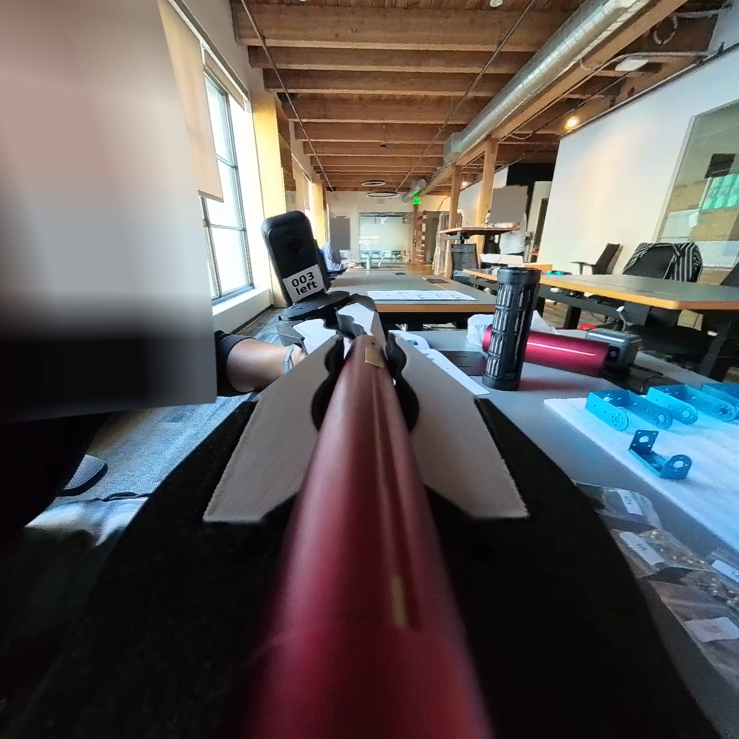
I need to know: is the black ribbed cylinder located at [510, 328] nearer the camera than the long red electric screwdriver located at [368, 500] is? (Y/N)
N

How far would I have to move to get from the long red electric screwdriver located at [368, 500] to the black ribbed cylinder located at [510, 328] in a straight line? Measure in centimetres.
Measured in 3D, the distance from the long red electric screwdriver located at [368, 500] to the black ribbed cylinder located at [510, 328] is 45.7 cm.

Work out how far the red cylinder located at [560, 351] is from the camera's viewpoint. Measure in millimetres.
Looking through the camera, the red cylinder located at [560, 351] is about 538 mm away.

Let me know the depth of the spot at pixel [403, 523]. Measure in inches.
In camera coordinates, the spot at pixel [403, 523] has a depth of 2.0 in.

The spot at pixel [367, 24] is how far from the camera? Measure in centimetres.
Looking through the camera, the spot at pixel [367, 24] is about 346.7 cm away.

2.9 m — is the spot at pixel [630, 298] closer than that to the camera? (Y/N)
Y

